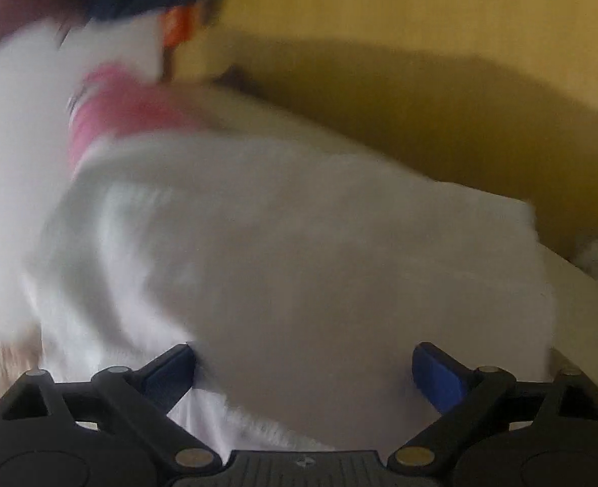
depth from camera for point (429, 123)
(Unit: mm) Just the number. 526
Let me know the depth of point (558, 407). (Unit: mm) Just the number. 59
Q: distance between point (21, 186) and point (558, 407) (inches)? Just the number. 67.4
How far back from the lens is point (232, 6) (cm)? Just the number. 89.8
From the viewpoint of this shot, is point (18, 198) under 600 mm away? no
